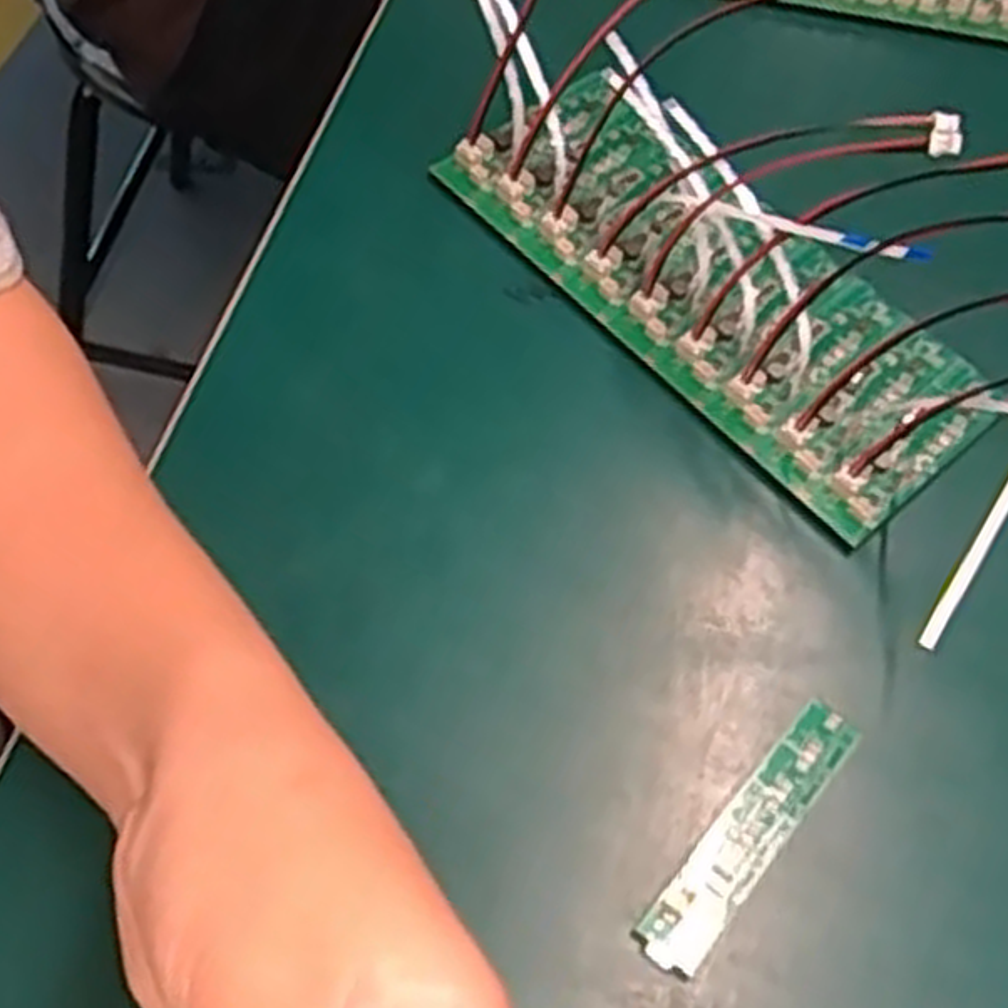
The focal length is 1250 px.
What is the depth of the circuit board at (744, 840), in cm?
32.8
